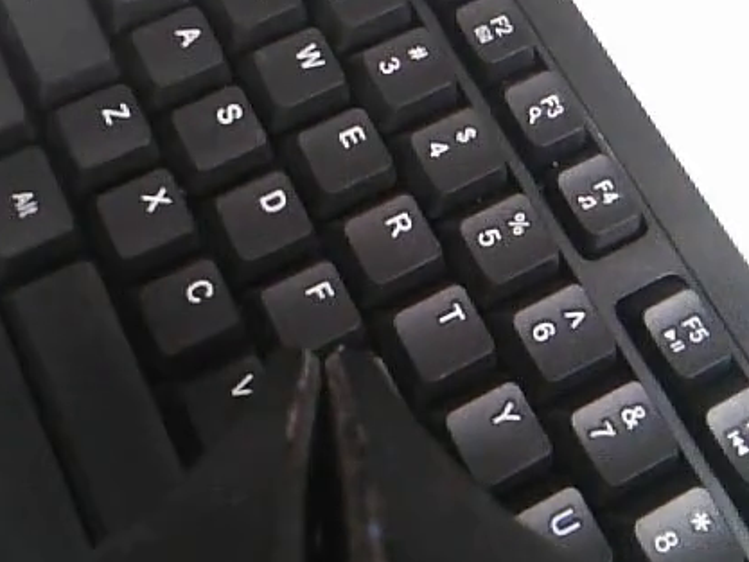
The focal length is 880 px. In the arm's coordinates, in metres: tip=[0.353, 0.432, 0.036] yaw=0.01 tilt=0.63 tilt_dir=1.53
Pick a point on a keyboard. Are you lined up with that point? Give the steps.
Keyboard: at (257, 87)
Spot straight below the gripper: (308, 460)
Error right in the image ≈ -0.010 m
Error up in the image ≈ 0.068 m
Image right, in the arm's axes = (cos(yaw), sin(yaw)) = (cos(0.01), sin(0.01)) = (1.000, 0.010)
Image up, in the arm's axes = (-sin(yaw), cos(yaw)) = (-0.010, 1.000)
Move = error right × image right + error up × image up = -0.010 × (1.000, 0.010) + 0.068 × (-0.010, 1.000) = (-0.011, 0.068) m
Goal = tip + move = (0.353, 0.432) + (-0.011, 0.068) = (0.342, 0.500) m
Distance to move = √((-0.011)² + 0.068²) = 0.069 m
Lined up (within 0.02 m)? 0.069 ≥ 0.02, so no
